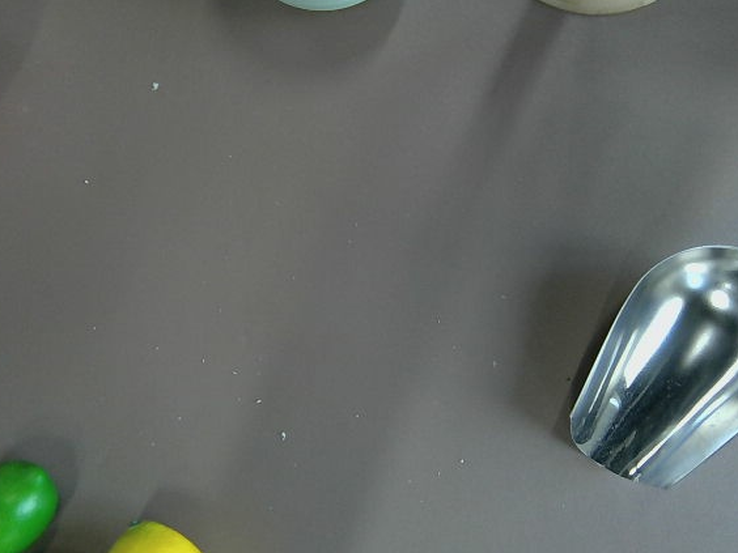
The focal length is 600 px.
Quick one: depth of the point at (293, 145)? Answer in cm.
40.8 cm
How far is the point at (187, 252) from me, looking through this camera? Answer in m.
0.406 m
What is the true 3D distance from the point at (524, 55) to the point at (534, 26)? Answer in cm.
2.2 cm
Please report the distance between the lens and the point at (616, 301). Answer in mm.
381 mm
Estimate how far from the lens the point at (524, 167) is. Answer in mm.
394 mm
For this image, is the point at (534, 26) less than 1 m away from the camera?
yes
